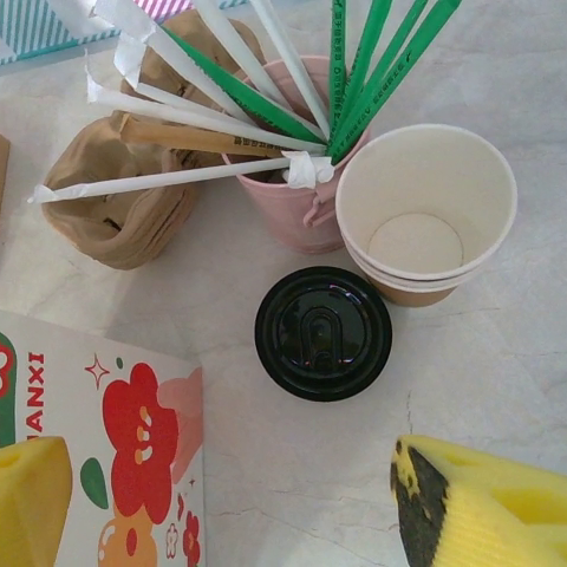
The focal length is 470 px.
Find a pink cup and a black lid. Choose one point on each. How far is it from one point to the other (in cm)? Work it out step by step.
Pink cup: pixel (300, 215), depth ≈ 30.5 cm
Black lid: pixel (324, 333), depth ≈ 32.5 cm
Difference in the image plane ≈ 8.2 cm
Depth difference = 32.5 − 30.5 = 2.0 cm
Straight-line distance = √(difference in the image plane² + depth difference²) = √(8.2² + 2.0²) = 8.4 cm
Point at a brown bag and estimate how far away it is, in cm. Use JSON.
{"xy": [124, 229], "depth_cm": 34.1}
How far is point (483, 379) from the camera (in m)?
0.311
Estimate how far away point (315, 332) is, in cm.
32.7
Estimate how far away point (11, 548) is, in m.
0.070
